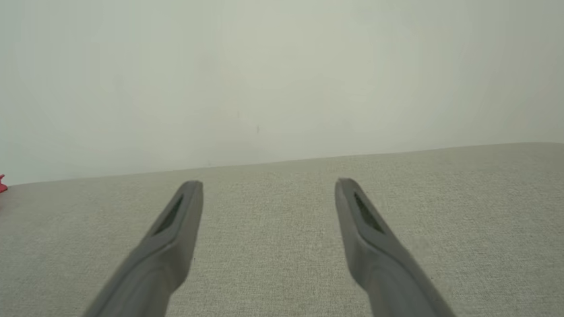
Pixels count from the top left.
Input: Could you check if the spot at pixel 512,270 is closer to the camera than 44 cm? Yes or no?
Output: Yes
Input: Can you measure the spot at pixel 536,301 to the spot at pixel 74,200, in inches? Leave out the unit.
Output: 21.3
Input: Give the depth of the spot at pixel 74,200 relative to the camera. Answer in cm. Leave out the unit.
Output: 46.6
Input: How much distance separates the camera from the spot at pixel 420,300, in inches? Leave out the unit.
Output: 2.6
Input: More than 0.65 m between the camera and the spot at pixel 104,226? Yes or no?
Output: No
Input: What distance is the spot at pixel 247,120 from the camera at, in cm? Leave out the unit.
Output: 67.3
